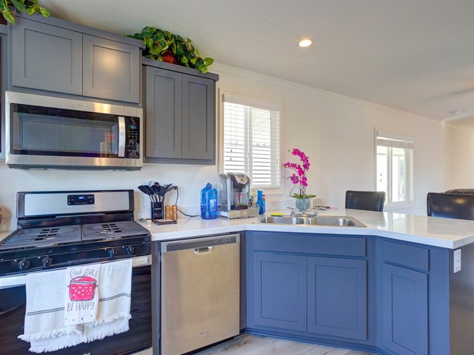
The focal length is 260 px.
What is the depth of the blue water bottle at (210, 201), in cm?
254.5
